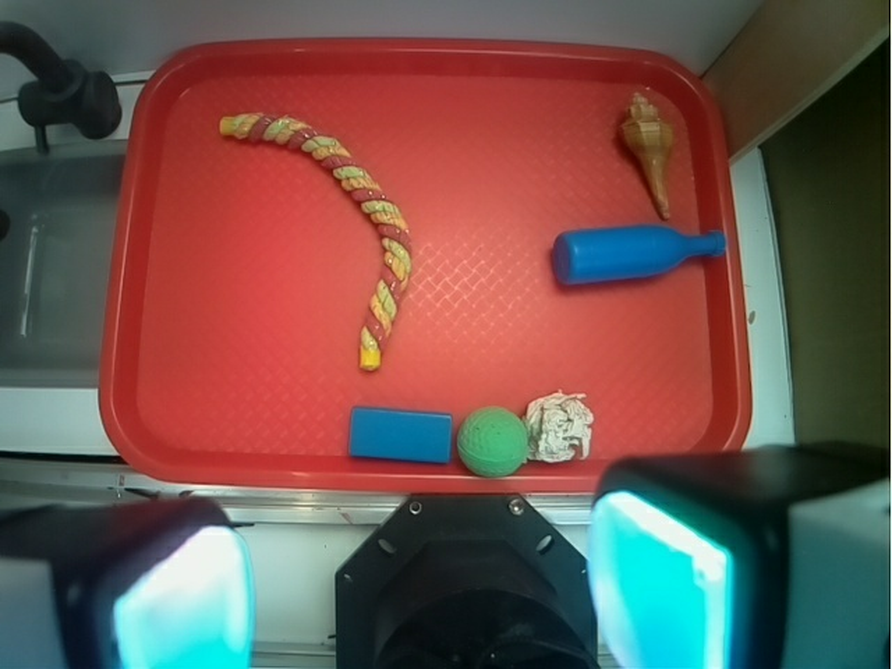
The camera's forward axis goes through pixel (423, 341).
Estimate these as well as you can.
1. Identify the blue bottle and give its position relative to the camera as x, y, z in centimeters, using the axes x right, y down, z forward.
(12.3, -5.2, 28.3)
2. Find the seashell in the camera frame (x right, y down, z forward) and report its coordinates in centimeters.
(15.2, -13.0, 29.8)
